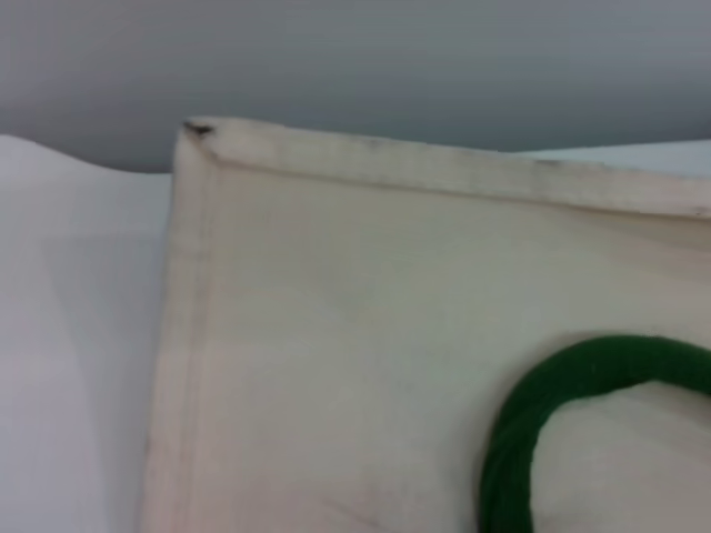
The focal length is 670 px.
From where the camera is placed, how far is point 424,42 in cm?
24.7

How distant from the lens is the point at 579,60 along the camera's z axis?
0.894 feet

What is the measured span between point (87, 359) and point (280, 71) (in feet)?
0.393

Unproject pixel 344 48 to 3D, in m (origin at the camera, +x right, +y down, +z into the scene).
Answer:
(-0.001, -0.079, 0.242)

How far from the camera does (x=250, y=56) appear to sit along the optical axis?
9.33 inches

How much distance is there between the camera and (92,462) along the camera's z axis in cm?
19.7

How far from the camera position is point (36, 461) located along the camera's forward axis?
0.195 m

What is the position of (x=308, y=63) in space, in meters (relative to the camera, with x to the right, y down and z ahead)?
(-0.014, -0.074, 0.245)

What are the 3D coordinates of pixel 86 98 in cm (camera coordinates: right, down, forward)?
(-9.2, -6.0, 24.0)

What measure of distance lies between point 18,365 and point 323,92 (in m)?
0.143

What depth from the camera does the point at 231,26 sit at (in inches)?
8.82

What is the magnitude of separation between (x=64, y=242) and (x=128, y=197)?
24 millimetres

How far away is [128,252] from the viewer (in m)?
0.217

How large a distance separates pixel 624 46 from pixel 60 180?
216 millimetres

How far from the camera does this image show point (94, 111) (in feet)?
0.808

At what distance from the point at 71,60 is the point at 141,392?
111mm

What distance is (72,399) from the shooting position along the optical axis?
0.202m
